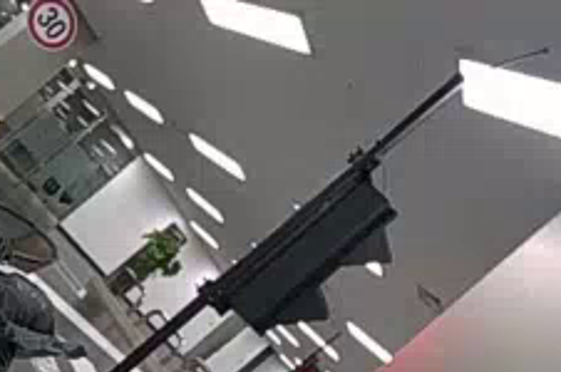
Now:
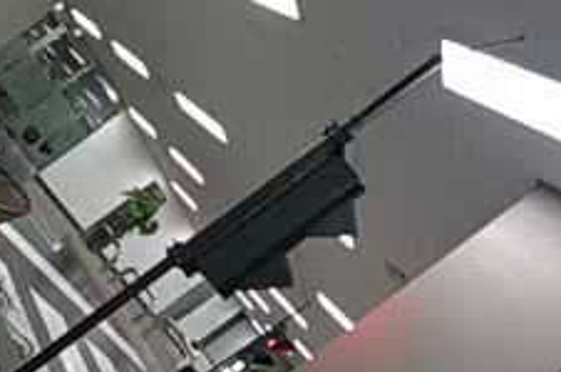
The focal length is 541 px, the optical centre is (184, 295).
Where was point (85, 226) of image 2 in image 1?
[108, 271]
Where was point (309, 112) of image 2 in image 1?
[326, 143]
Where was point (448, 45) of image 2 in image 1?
[467, 65]
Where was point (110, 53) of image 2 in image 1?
[124, 102]
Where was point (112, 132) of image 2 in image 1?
[130, 178]
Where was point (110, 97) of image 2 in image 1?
[125, 145]
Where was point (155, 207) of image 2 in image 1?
[176, 247]
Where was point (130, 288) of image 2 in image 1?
[161, 332]
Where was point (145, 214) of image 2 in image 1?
[166, 255]
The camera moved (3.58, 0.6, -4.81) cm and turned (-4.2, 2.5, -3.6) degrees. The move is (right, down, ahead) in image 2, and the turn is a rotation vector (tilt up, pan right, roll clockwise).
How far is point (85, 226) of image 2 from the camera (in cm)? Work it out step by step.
Same point in image 1: (108, 271)
Lens distortion: small
Without the rotation = (108, 271) rotated by (4.2, -2.5, 3.6) degrees = (86, 225)
Shift in x = 86 − 85 = 1 px, too small to triangulate
Depth by eye ≈ 874.1 cm
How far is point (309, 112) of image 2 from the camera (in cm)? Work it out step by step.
Same point in image 1: (326, 143)
Lens distortion: small
Without the rotation = (326, 143) rotated by (4.2, -2.5, 3.6) degrees = (315, 110)
Shift in x = 315 − 309 = 6 px, too small to triangulate
Depth by eye ≈ 438.4 cm
